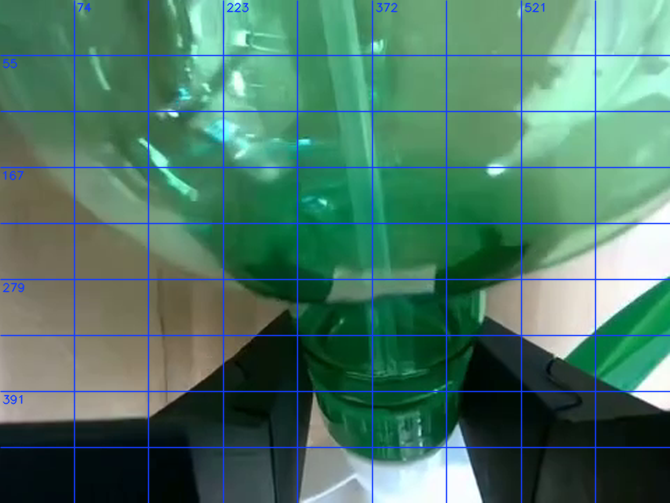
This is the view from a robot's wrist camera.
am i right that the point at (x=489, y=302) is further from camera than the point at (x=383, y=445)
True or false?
true

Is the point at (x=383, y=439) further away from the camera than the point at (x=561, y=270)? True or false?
false

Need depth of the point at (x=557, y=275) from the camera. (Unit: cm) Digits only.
11.8

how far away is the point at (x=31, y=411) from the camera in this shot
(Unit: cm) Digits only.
10.8

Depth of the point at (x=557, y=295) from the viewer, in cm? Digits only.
11.9

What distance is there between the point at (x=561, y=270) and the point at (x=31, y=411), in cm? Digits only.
13.5

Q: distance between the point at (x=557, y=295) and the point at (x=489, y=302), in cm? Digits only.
1.9

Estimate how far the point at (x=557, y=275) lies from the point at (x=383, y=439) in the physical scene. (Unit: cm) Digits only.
6.6

